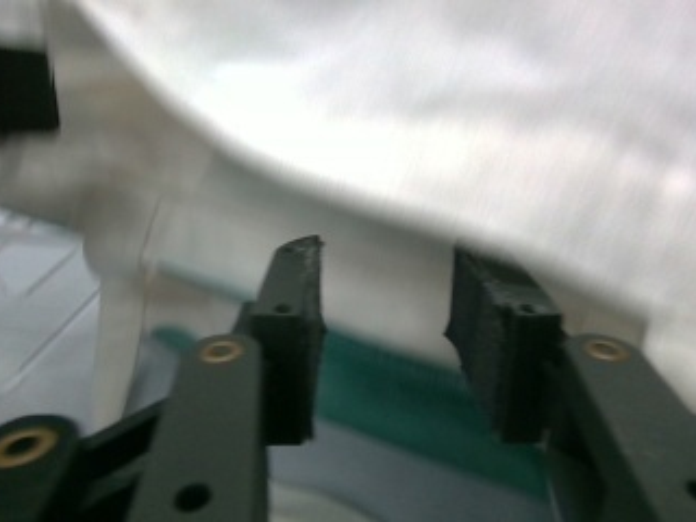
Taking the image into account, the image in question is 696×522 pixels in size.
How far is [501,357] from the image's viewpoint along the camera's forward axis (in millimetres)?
75

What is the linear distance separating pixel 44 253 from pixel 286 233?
0.307m

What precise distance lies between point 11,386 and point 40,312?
2.54 inches

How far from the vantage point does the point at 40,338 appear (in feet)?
0.962

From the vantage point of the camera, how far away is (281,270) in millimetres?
90

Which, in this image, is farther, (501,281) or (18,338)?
(18,338)

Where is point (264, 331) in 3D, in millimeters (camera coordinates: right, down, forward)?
(-13, 11, 75)

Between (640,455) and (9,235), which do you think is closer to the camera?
(640,455)

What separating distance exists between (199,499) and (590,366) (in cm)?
5.2

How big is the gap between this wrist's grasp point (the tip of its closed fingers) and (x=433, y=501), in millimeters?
113

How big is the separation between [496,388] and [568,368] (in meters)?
0.014

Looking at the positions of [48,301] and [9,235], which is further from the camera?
[9,235]

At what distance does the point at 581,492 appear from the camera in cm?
6.1

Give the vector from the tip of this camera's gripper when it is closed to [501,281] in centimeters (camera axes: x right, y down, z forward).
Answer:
(1.6, -0.3, -2.6)

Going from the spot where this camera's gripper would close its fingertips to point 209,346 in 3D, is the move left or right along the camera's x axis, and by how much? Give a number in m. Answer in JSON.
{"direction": "left", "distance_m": 0.032}

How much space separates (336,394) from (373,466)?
0.034 m

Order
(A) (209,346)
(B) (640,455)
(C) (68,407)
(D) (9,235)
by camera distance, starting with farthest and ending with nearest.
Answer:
(D) (9,235) > (C) (68,407) > (A) (209,346) > (B) (640,455)

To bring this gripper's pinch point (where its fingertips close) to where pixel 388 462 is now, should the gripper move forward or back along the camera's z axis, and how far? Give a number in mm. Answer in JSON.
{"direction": "forward", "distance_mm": 84}

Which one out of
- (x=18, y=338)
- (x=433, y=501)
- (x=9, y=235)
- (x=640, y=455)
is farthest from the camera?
(x=9, y=235)

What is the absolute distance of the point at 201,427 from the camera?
0.180 ft

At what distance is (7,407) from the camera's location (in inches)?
9.94

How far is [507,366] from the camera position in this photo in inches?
2.93

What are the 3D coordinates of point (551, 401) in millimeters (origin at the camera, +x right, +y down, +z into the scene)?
(31, 22, 72)

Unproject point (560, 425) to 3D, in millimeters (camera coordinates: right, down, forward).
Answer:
(31, 24, 69)

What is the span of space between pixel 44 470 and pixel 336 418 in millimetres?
169

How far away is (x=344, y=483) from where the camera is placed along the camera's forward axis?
7.57 inches

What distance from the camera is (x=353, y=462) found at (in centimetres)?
19.9
